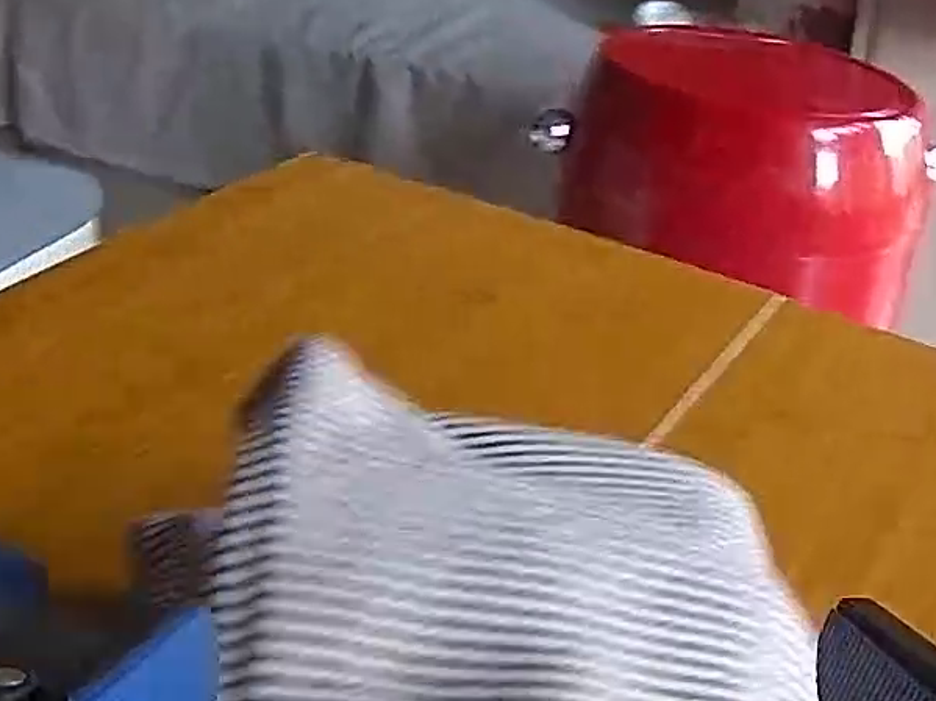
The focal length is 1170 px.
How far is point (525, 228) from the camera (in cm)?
55.8
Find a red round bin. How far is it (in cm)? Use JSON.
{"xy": [789, 167], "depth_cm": 69.4}
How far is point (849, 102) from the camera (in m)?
0.72
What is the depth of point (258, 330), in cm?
45.2
